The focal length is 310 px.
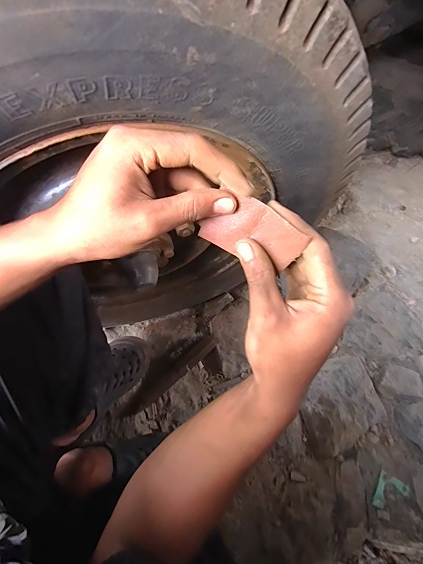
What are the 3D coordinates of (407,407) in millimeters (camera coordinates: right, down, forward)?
(456, 292, 714)

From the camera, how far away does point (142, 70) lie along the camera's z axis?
0.732 feet

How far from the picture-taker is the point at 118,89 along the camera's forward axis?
0.231 m

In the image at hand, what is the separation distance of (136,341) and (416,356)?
0.689 metres

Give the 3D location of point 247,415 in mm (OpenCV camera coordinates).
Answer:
(30, 110, 254)

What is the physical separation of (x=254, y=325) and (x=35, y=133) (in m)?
0.235

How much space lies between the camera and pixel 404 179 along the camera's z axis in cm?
100.6

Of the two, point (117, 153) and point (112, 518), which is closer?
point (117, 153)

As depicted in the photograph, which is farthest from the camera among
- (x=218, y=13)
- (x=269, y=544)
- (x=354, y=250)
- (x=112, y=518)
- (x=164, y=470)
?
(x=354, y=250)

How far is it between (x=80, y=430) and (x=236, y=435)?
18.48 inches

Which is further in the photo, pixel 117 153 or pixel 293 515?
pixel 293 515

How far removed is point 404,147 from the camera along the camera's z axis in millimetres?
950

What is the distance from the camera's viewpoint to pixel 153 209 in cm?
20.2

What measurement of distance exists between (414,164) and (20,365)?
48.33 inches

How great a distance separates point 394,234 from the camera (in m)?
0.919

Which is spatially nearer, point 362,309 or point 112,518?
point 112,518

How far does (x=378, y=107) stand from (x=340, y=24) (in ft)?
2.493

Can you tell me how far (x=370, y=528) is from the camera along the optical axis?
609 mm

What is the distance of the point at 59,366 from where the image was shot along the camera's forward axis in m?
0.381

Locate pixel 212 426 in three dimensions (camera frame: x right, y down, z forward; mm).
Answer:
(1, 133, 282)

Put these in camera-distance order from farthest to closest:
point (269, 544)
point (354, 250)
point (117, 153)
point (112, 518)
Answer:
point (354, 250) → point (269, 544) → point (112, 518) → point (117, 153)

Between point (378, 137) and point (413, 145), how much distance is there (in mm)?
113

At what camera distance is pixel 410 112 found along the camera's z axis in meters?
0.853
